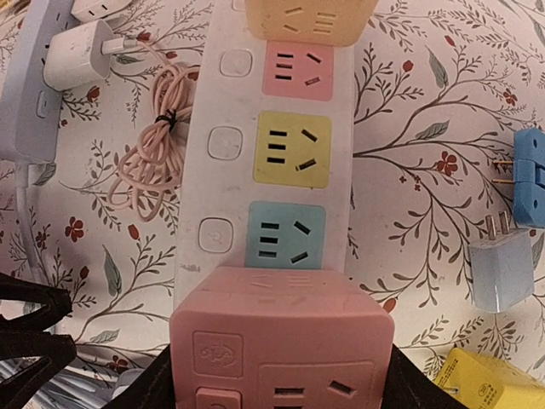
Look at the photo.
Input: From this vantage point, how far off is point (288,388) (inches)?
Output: 2.5 in
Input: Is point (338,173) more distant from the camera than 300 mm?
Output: No
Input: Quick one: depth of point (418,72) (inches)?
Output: 6.4 in
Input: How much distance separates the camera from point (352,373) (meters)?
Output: 0.065 m
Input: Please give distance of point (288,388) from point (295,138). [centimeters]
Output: 10.1 cm
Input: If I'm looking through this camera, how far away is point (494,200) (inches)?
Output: 6.1 in
